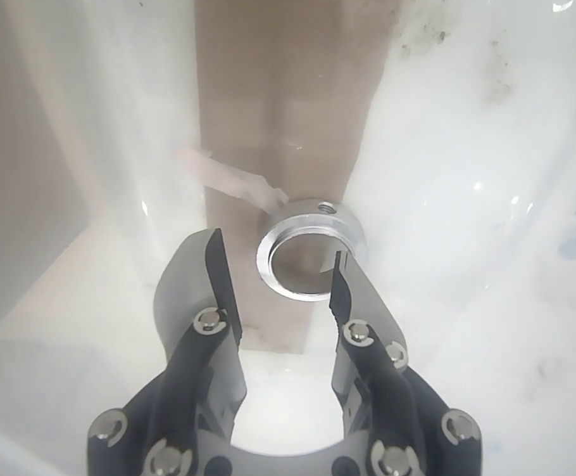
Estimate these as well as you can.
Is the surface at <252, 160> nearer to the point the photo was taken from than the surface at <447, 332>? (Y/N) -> Y
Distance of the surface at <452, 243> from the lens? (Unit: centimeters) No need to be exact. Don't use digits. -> fourteen centimetres
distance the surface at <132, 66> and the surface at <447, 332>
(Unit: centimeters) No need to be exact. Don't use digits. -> twenty centimetres
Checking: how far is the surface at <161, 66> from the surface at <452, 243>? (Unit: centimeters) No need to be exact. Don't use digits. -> fourteen centimetres
